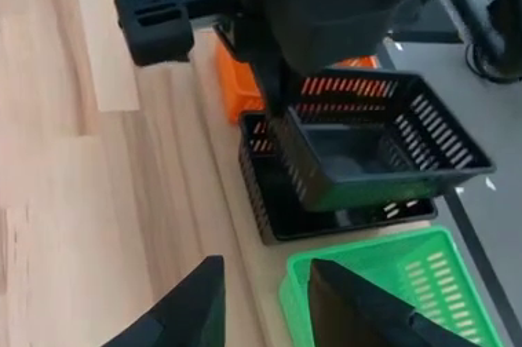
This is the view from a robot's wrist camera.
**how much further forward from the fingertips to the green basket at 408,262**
Still 0.249 meters.

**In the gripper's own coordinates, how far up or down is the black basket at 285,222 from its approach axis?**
The TCP, moving up or down in the end effector's frame to center on the black basket at 285,222, needs to go 0.097 meters down.

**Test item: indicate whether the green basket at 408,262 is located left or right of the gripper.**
Confirmed: right.

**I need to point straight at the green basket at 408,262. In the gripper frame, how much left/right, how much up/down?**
It's 0.143 meters to the right and 0.135 meters down in the gripper's frame.

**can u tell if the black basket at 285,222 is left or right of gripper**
Right!

